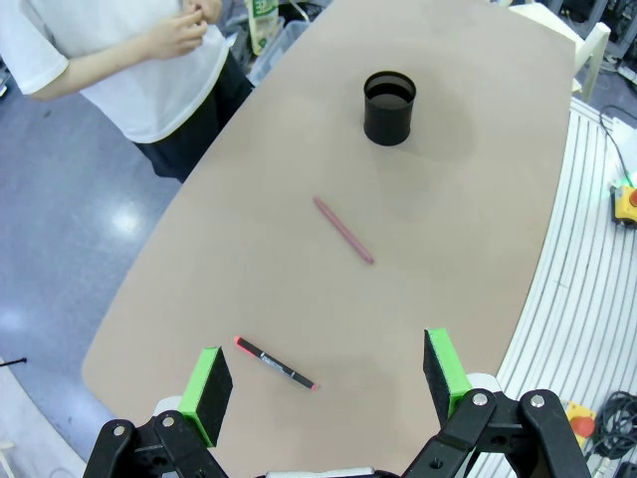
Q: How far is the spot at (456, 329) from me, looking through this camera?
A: 493 millimeters
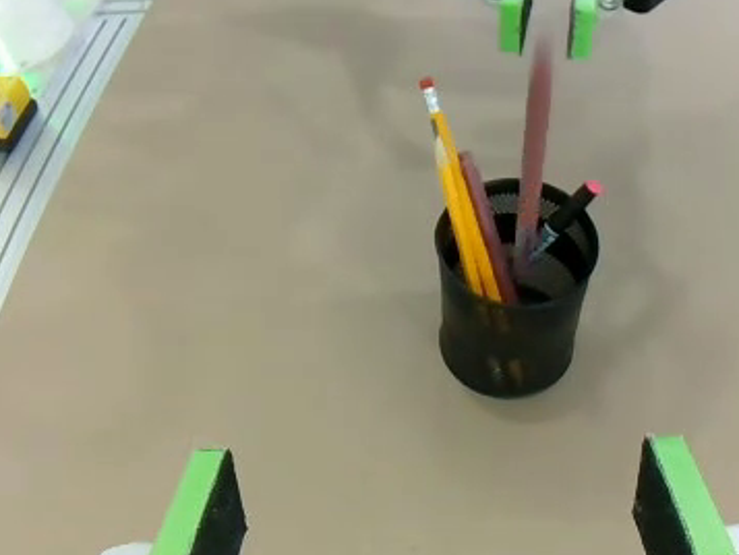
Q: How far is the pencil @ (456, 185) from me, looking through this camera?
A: 373 millimeters
